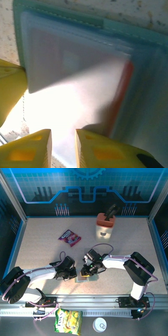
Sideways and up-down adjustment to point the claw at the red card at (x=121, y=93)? 0.023m right / 0.036m up.
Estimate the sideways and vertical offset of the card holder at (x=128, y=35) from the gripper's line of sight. 0.026m right / 0.057m up.
